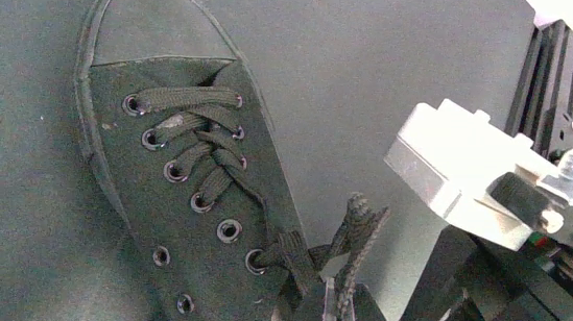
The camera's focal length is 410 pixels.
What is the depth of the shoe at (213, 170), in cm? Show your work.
Real size ≈ 7.5 cm
Opposite edges: (118, 212), (273, 145)
Size in the image = √((273 - 118)² + (212 - 145)²) = 169 px
Depth = focal length × real size / size in the image = 410 × 7.5 / 169 = 18.2 cm
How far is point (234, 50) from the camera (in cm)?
20.7
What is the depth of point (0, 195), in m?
0.17
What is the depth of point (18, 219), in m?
0.17
